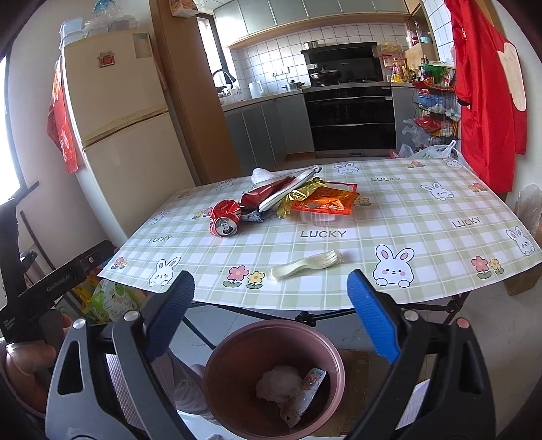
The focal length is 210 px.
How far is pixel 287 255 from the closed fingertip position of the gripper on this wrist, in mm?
268

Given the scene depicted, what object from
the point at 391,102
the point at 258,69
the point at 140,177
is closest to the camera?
the point at 140,177

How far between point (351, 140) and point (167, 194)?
187.5cm

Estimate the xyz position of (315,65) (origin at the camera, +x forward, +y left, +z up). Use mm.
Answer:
(1967, -531, 1808)

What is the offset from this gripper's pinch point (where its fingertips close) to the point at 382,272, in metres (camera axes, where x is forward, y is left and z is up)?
(0.168, -0.179, -0.055)

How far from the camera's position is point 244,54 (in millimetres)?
2239

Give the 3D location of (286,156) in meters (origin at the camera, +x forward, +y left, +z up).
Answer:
(2.327, -0.169, 0.695)

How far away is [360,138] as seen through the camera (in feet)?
6.354

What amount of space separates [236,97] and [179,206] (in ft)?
7.330

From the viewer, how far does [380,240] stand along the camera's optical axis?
1.181 ft

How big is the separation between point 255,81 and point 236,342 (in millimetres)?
2986

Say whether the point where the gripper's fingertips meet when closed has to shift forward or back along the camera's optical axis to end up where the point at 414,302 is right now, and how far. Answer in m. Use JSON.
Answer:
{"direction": "forward", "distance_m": 0.102}

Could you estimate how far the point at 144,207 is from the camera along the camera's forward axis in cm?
78.1

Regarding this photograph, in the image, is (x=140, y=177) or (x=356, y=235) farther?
(x=140, y=177)

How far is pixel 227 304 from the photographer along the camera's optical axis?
0.322 metres

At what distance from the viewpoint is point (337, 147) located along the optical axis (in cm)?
210.8

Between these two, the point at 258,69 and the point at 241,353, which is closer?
the point at 241,353

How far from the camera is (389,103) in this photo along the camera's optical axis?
5.186ft

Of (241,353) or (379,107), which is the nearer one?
(241,353)

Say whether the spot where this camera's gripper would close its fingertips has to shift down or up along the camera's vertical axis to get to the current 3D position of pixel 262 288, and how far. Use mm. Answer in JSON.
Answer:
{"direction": "down", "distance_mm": 84}

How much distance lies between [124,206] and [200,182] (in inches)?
19.05

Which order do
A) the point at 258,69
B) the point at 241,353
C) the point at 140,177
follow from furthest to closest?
1. the point at 258,69
2. the point at 140,177
3. the point at 241,353

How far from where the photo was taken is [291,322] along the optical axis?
38.0cm

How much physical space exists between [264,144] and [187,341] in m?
1.653

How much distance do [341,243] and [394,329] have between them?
0.330 meters

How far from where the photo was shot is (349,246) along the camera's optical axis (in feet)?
1.211

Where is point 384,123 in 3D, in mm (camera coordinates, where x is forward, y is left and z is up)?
(1732, -1142, 947)
